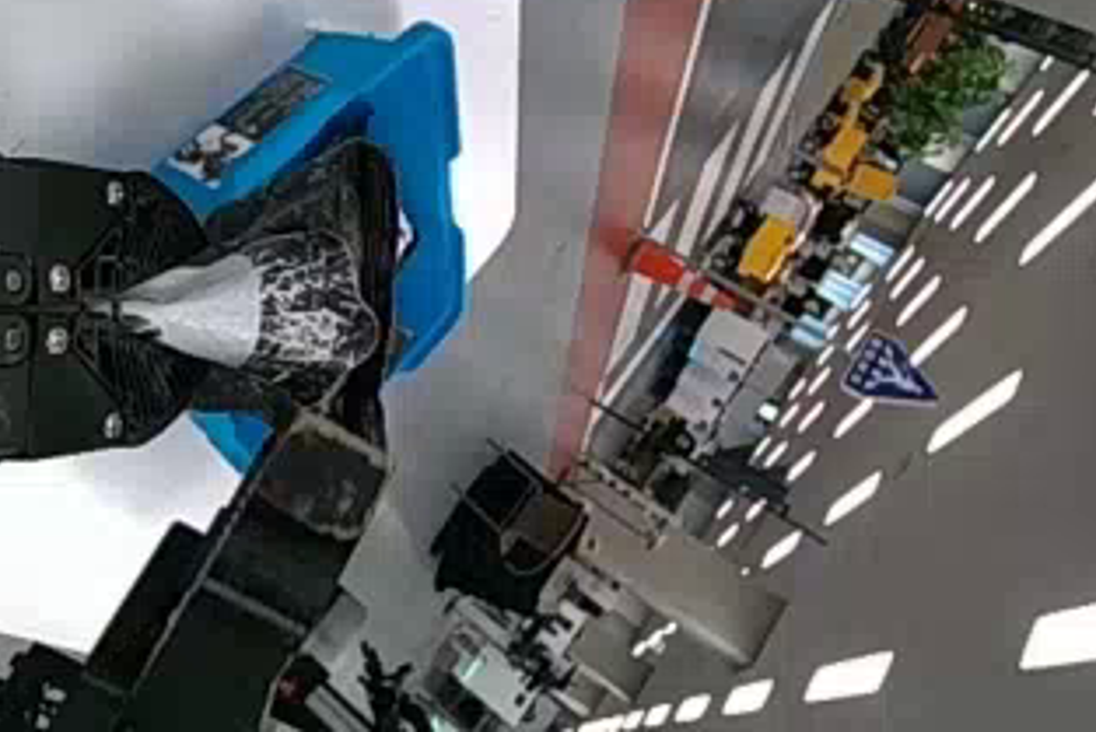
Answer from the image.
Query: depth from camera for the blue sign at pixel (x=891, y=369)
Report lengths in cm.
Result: I'd say 450.0cm.
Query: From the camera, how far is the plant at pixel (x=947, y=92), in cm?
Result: Estimated at 922.7cm.
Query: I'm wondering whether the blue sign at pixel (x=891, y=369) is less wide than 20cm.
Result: No.
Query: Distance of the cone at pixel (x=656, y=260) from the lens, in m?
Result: The depth is 5.003m.
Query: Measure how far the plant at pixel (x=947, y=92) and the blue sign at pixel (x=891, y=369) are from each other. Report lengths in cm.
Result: They're about 661.3cm apart.
